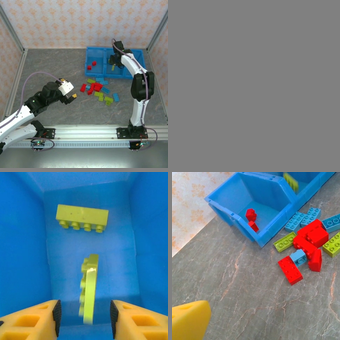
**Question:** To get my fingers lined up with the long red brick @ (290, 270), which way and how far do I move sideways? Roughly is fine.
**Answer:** right 1in

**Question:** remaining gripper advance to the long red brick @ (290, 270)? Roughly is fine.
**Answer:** ~8in

